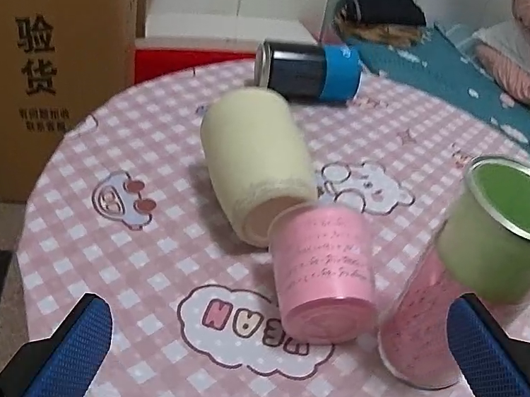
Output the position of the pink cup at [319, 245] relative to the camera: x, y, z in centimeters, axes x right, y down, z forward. (2.3, 4.0, 24.6)
